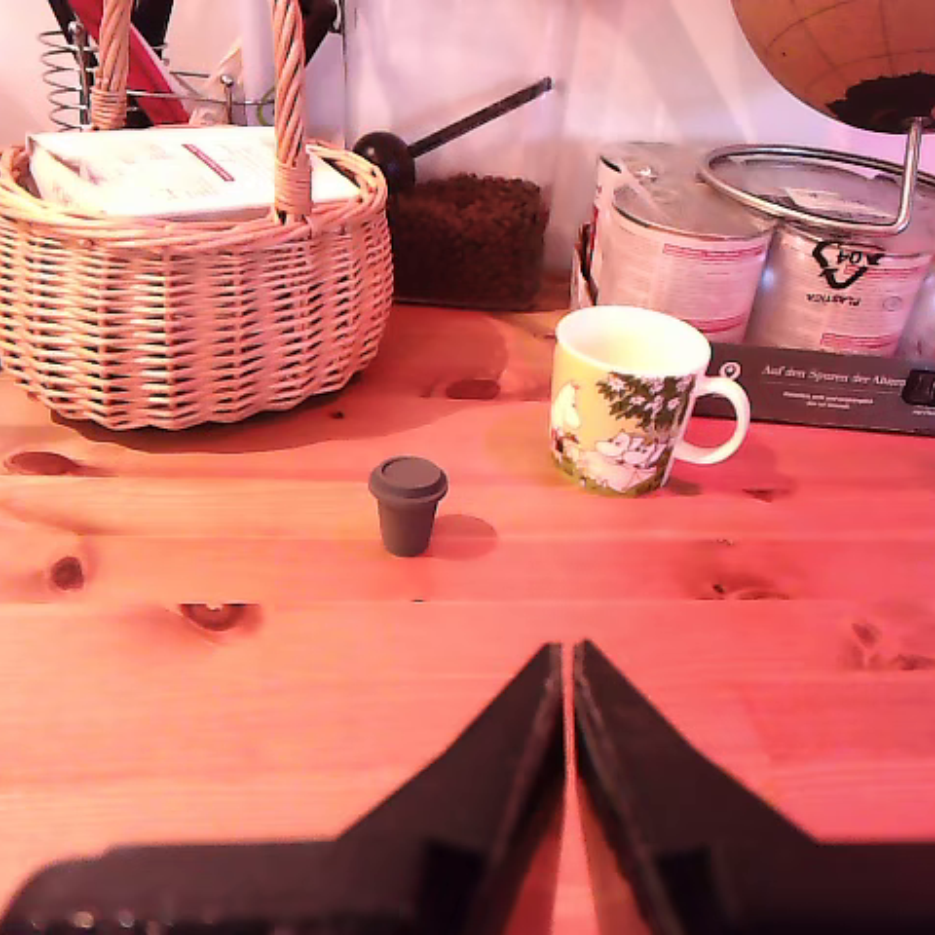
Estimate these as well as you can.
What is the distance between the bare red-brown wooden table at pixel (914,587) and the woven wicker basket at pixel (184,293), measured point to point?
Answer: 15.1 inches
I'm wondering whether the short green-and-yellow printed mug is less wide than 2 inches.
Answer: nope
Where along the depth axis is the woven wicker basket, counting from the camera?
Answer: 16.4 inches
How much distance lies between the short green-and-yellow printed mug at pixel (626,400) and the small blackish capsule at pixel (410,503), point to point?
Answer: 4.9 inches
